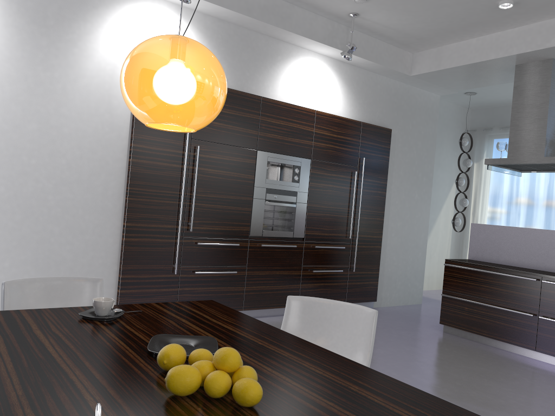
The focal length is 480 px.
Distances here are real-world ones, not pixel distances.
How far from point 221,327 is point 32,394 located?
0.85m

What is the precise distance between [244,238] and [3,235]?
91.4 inches

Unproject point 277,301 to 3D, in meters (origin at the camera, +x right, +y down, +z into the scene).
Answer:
(0.00, 1.09, 5.63)

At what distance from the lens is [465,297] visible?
538 centimetres

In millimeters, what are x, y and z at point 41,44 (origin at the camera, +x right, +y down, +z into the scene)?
(-1998, -1383, 4068)

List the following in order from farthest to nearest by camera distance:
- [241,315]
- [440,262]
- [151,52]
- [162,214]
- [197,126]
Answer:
[440,262], [162,214], [241,315], [197,126], [151,52]

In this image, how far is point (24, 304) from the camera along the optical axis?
96.9 inches

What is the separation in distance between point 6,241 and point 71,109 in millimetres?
1250

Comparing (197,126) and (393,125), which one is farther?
(393,125)

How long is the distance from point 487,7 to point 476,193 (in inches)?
189

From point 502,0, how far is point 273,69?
2423 mm

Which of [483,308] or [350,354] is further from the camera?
[483,308]

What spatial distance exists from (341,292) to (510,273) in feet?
6.77

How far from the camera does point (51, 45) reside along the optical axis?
13.5 feet

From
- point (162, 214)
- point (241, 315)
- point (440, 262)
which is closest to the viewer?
point (241, 315)

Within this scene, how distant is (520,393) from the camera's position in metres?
3.76

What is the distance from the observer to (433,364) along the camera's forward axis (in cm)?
431

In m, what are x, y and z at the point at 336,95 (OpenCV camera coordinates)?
(0.74, -1.43, 6.09)

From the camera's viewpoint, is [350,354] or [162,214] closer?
[350,354]

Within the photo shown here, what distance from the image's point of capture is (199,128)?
65.0 inches

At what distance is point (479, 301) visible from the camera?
5243 millimetres

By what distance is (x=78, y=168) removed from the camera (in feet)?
14.1

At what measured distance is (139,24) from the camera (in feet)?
14.9
